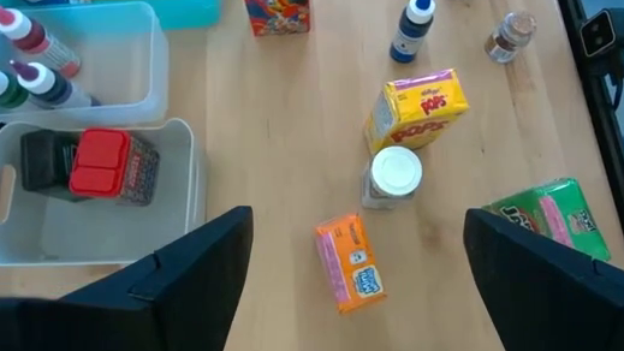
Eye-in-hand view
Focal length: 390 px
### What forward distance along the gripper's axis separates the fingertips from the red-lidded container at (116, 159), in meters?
0.246 m

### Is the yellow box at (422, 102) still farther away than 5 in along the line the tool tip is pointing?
Yes

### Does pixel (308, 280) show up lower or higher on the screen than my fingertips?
Lower

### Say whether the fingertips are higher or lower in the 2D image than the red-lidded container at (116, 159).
Lower

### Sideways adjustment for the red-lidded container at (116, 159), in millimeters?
205 mm to the left

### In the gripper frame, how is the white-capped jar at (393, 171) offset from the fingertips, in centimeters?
5.3 cm to the right, 7.4 cm down and 22.3 cm forward

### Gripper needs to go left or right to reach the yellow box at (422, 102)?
Right

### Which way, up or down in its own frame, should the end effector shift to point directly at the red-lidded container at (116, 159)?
Down

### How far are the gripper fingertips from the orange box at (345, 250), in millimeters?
207 mm

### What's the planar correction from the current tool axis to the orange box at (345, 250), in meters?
0.009 m to the right and 0.120 m down

